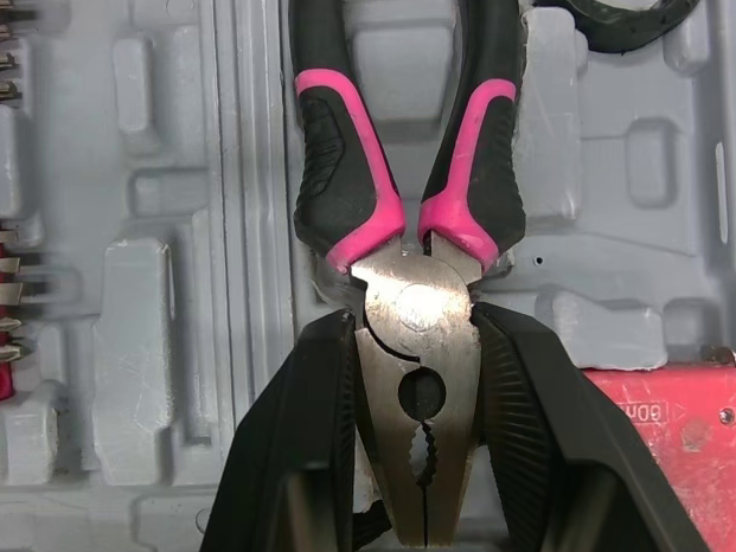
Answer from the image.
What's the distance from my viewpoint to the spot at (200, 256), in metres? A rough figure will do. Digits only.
0.12
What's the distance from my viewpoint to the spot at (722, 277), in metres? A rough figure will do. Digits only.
0.12
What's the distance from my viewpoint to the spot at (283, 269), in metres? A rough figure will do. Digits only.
0.12
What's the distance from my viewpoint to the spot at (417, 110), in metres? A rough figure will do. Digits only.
0.13
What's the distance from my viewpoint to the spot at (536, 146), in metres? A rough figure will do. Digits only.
0.12
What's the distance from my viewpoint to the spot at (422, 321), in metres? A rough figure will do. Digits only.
0.09
